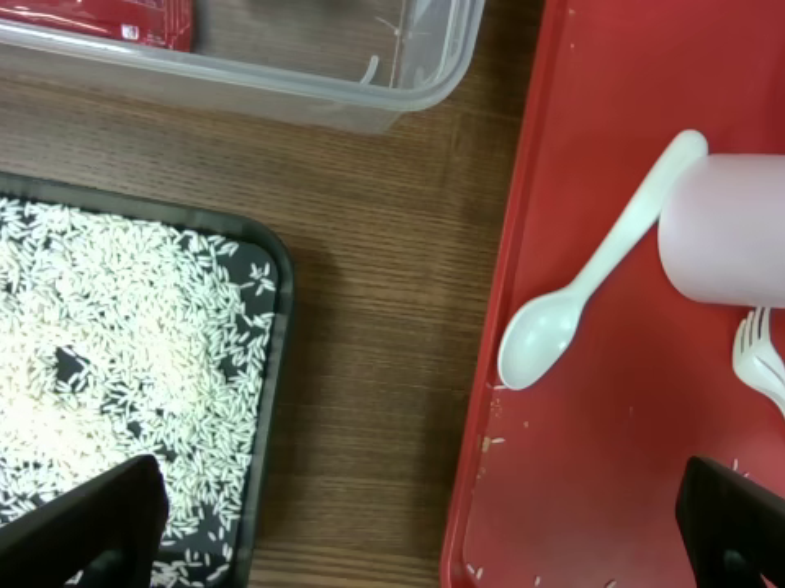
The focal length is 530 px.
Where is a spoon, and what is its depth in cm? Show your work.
Location: (543, 325)
Opposite edges: (502, 380), (699, 133)
Apparent span = √((699 − 502)² + (380 − 133)²) = 316 px
True span ≈ 15.8 cm
Depth = focal length × true span ÷ apparent span = 530 × 15.8 ÷ 316 = 26.5 cm
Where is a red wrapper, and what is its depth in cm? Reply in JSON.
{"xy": [165, 31], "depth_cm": 22.3}
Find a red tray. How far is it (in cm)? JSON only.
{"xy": [656, 67], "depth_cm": 26.6}
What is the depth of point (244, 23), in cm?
23.0
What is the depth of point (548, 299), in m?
0.261
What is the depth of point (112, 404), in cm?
23.0
